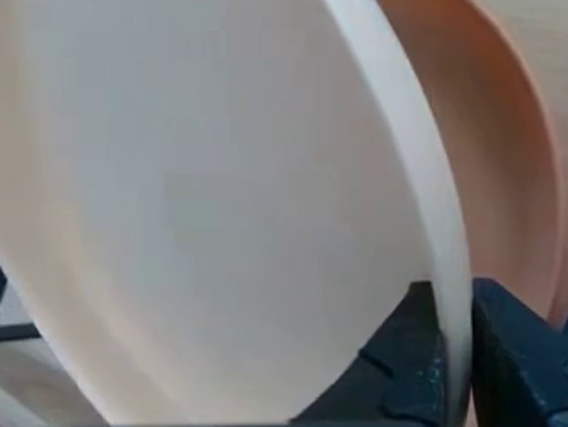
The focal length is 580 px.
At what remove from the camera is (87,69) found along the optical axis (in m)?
0.179

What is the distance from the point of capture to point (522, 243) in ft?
0.546

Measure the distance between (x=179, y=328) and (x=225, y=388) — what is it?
0.025 metres

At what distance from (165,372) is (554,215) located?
135 millimetres

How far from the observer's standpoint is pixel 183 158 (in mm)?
162

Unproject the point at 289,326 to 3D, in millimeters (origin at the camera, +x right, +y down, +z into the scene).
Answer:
(2, 29, 151)

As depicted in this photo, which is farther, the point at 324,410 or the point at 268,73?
the point at 268,73

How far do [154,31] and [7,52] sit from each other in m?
0.068

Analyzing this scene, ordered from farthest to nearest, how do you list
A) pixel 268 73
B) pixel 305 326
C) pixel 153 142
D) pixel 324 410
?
pixel 153 142
pixel 305 326
pixel 268 73
pixel 324 410

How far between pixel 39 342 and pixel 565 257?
1.458 ft

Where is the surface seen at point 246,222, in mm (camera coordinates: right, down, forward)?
(-9, 2, 152)

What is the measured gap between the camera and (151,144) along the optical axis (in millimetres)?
171

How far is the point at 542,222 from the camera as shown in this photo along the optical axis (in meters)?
0.161

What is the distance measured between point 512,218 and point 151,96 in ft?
0.363

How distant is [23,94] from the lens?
0.201 metres

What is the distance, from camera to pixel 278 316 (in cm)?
15.3

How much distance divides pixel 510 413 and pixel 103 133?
0.152 metres

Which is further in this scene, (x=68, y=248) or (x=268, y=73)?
(x=68, y=248)

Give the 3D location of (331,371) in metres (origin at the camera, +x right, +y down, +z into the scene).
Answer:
(0.012, 0.039, 0.142)

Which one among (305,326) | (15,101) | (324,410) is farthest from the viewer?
(15,101)

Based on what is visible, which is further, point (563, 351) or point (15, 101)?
point (15, 101)

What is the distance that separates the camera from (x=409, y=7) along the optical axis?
18.9 centimetres

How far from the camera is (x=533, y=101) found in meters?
0.164
